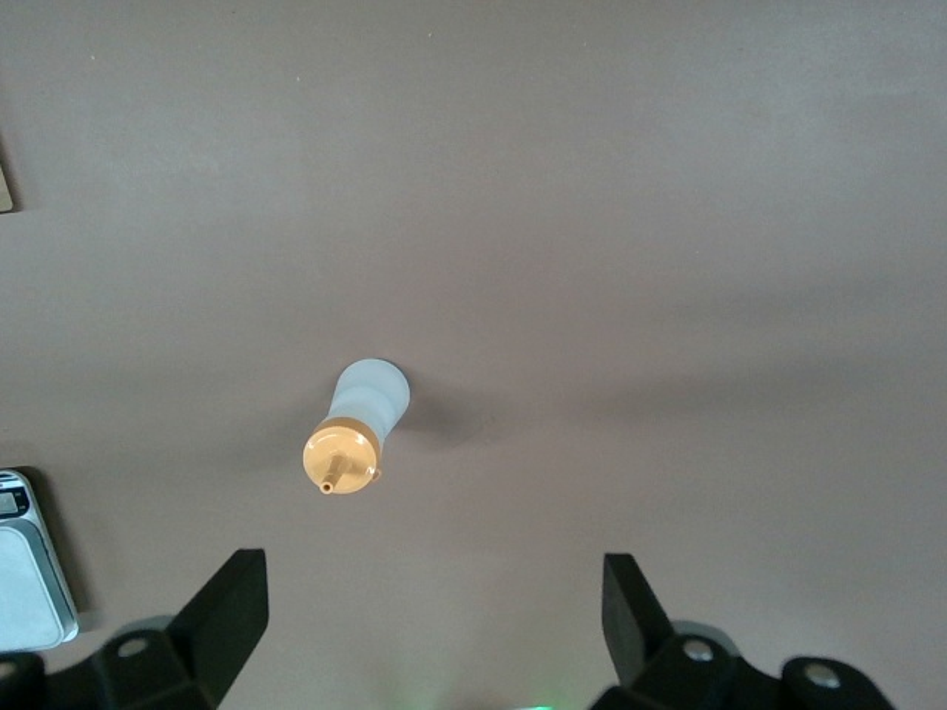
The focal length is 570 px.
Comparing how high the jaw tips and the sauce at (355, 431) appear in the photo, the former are lower.
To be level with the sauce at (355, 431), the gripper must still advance 245 mm.
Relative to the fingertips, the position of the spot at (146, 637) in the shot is lower.
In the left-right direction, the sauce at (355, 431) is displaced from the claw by 73 mm to the left.
